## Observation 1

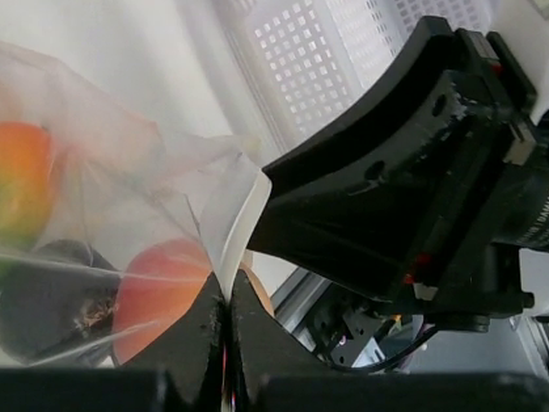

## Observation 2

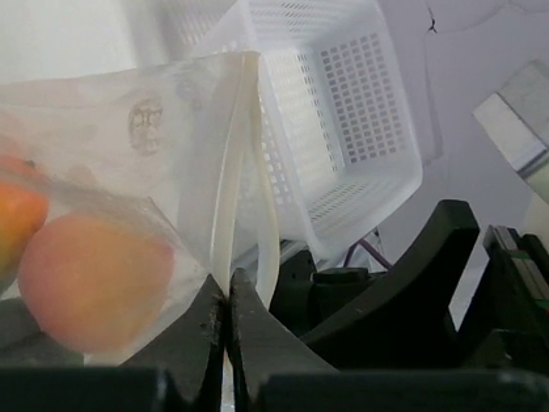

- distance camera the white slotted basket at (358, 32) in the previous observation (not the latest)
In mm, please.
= 605
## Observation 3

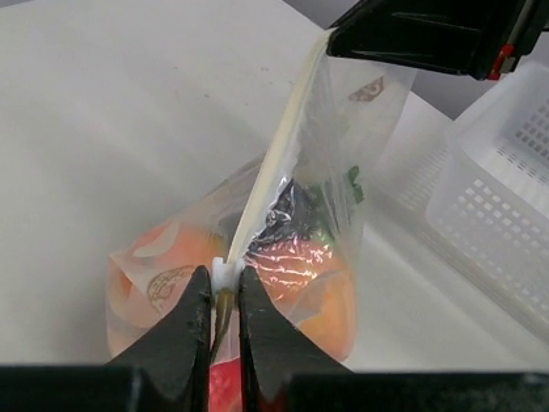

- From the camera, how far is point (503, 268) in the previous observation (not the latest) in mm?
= 178
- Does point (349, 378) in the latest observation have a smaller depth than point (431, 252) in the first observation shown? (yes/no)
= Yes
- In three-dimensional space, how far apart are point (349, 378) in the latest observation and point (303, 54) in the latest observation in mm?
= 714
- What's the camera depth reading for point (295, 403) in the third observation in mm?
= 34
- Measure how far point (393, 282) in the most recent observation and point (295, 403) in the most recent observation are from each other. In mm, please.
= 477
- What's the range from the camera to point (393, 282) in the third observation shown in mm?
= 494
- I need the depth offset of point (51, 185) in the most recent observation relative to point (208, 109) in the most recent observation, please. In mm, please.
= -141
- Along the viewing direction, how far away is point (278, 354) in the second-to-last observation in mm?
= 86
